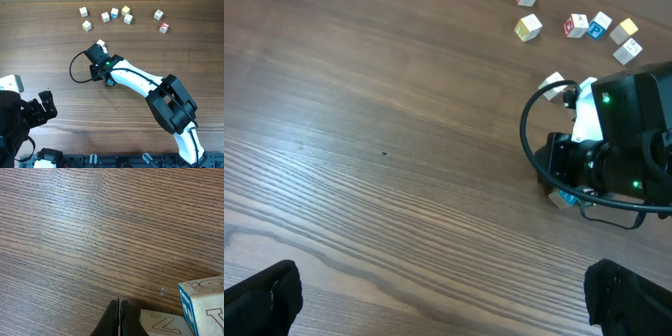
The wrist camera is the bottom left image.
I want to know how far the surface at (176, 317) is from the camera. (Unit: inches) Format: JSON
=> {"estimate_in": 3.9}
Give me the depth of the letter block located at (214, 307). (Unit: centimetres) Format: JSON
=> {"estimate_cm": 7.2}
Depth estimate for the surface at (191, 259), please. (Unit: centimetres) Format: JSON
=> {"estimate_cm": 10.2}
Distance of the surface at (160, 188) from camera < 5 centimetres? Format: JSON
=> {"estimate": false}
